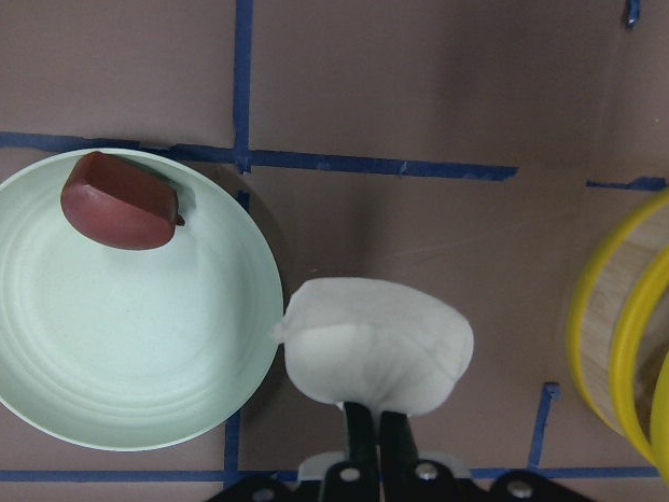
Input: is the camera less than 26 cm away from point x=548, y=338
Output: Nope.
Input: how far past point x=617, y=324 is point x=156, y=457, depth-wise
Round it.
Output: About 5 cm further away.
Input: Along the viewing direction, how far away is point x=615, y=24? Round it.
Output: Roughly 32 cm.
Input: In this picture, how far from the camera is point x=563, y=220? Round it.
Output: Looks like 35 cm.
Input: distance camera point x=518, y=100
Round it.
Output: I'd say 33 cm.
